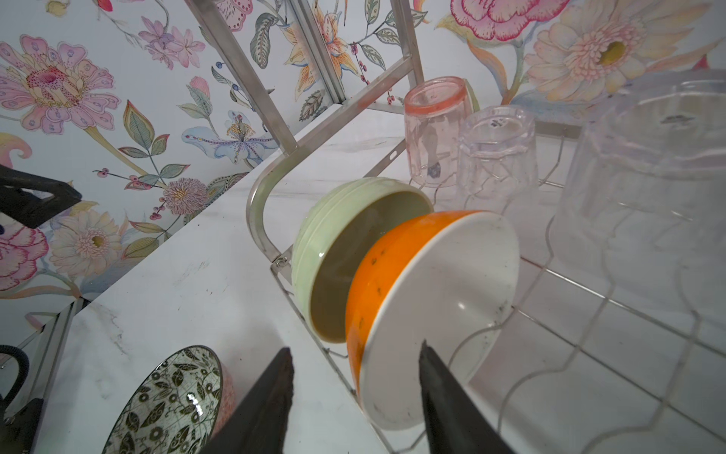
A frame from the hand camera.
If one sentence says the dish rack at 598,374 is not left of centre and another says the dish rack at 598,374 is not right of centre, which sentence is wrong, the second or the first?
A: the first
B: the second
B
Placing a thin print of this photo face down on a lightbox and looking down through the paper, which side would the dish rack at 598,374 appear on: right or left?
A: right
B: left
B
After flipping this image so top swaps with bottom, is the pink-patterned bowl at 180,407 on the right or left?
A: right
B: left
B
